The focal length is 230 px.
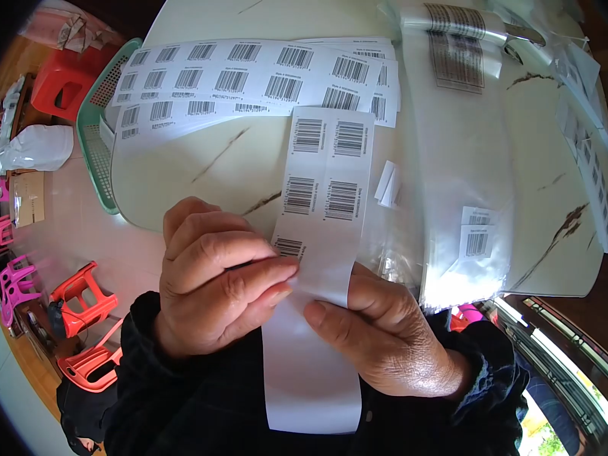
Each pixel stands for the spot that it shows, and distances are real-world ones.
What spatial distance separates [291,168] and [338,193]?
39 millimetres

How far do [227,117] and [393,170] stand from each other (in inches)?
5.48

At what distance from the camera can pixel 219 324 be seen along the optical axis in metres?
0.113

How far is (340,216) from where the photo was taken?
15.7cm

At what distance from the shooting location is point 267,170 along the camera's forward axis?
177 mm

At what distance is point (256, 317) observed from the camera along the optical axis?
0.127 metres

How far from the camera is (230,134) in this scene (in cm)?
17.1

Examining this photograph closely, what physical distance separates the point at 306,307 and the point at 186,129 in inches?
6.75

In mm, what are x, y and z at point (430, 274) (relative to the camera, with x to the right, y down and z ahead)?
(98, 36, 160)

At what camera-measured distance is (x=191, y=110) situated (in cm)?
16.4

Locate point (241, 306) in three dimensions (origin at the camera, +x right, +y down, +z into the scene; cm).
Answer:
(-3.4, 4.2, 11.6)

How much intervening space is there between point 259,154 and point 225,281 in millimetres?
104

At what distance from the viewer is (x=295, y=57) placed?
151 mm

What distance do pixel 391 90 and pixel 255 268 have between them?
0.164 metres

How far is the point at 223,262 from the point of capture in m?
0.114

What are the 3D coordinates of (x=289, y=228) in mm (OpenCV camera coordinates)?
(-10, 0, 165)

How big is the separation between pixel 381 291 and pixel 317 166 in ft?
0.314

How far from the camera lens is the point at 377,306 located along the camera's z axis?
12.4cm
